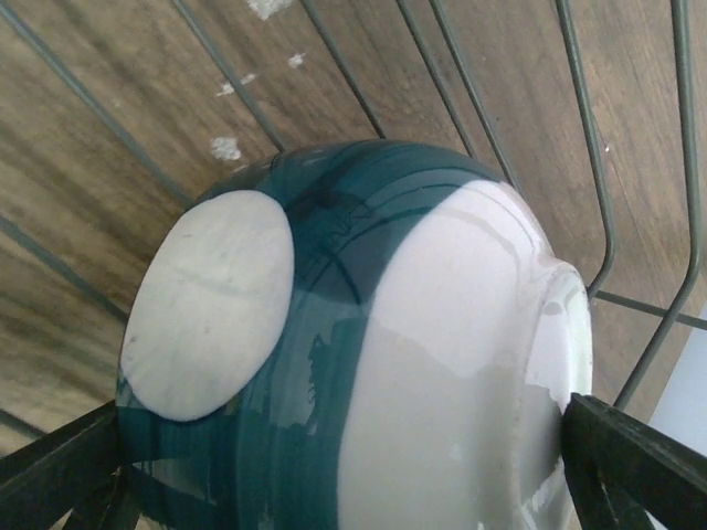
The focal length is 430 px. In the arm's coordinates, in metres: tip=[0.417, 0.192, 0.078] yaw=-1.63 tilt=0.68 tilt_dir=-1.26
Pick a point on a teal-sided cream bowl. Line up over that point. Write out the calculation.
Teal-sided cream bowl: at (357, 345)
Spot straight below the gripper: (358, 420)
Gap right in the image ≈ -0.016 m
Gap up in the image ≈ 0.029 m
Image right, in the arm's axes = (cos(yaw), sin(yaw)) = (cos(-1.63), sin(-1.63)) = (-0.059, -0.998)
Image up, in the arm's axes = (-sin(yaw), cos(yaw)) = (0.998, -0.059)
Move = gap right × image right + gap up × image up = -0.016 × (-0.059, -0.998) + 0.029 × (0.998, -0.059) = (0.030, 0.014) m
Goal = tip + move = (0.417, 0.192) + (0.030, 0.014) = (0.447, 0.206) m
Length of the move = √(0.030² + 0.014²) = 0.033 m
Lined up to begin with (within 0.02 m)? 0.033 ≥ 0.02, so no
